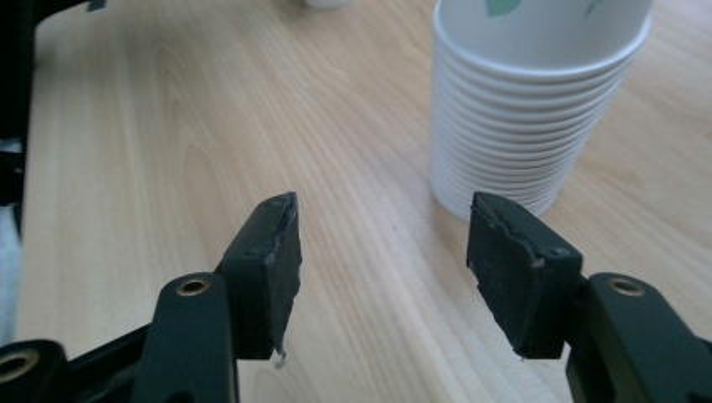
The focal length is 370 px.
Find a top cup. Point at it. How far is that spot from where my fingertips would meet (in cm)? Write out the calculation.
Where the fingertips would meet: at (384, 222), depth ~ 11.2 cm
Top cup: at (528, 37), depth ~ 11.2 cm
Forward = object depth - fingertip depth = 11.2 - 11.2 = 0.0 cm
Right of the fingertips ~ 4.5 cm
Down from the fingertips ~ -5.7 cm
Straight-line distance = sqrt(forward**2 + right**2 + down**2) = sqrt(0.0**2 + 4.5**2 + (-5.7)**2) = 7.3 cm
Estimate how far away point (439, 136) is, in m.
0.173
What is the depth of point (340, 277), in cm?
19.6
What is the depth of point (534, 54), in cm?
11.5
